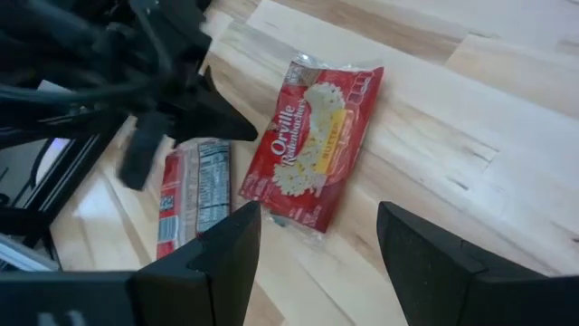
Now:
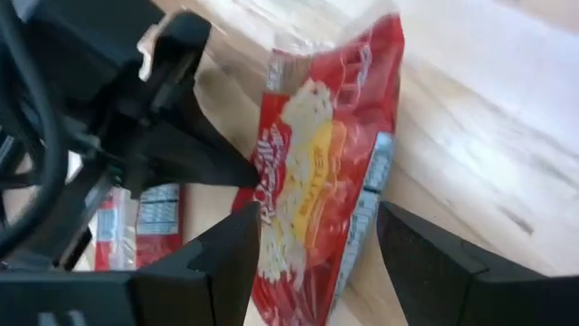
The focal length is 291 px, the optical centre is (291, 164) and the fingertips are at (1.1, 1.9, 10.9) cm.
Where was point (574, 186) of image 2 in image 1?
[487, 161]
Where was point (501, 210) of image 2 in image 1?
[448, 179]
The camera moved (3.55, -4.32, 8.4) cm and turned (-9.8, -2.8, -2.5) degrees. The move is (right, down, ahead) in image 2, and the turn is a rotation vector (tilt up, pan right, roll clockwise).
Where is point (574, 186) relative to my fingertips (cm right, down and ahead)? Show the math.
Match in image 1: (487, 161)
Lens distortion: small
With the camera's turn undone = (487, 161) rotated by (9.8, 2.8, 2.5) degrees = (513, 119)
Shift in y = 119 - 186 = -67 px
Pixels from centre = 119 - 164 = -45 px
Depth = (focal length * move down - pixels from centre * move ahead) / shift = (291 * (-4.32) - (-45) * 8.4) / (-67) = (-1257.12 - (-378)) / (-67) = -879.12 / (-67) = 13.1 cm
Right of the camera = (x - centre x) * depth / focal length = (574 - 291) * 13.1 / 291 = 12.7 cm
Down from the camera = (y - centre y) * depth / focal length = (186 - 164) * 13.1 / 291 = 1.0 cm
Offset = (right, down, depth) - fingertips = (12.7, 1.0, 13.1) - (1.1, 1.9, 10.9) = (11.6, -0.9, 2.2) cm
Is that point where the fingertips would close? no
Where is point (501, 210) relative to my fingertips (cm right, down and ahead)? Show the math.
Match in image 1: (448, 179)
Lens distortion: small
With the camera's turn undone = (448, 179) rotated by (9.8, 2.8, 2.5) degrees = (468, 136)
Shift in y = 136 - 210 = -74 px
Pixels from centre = 136 - 164 = -28 px
Depth = (focal length * move down - pixels from centre * move ahead) / shift = (291 * (-4.32) - (-28) * 8.4) / (-74) = (-1257.12 - (-235.2)) / (-74) = -1021.92 / (-74) = 13.8 cm
Right of the camera = (x - centre x) * depth / focal length = (501 - 291) * 13.8 / 291 = 10.0 cm
Down from the camera = (y - centre y) * depth / focal length = (210 - 164) * 13.8 / 291 = 2.2 cm
Offset = (right, down, depth) - fingertips = (10.0, 2.2, 13.8) - (1.1, 1.9, 10.9) = (8.9, 0.3, 2.9) cm
Is that point where the fingertips would close? no
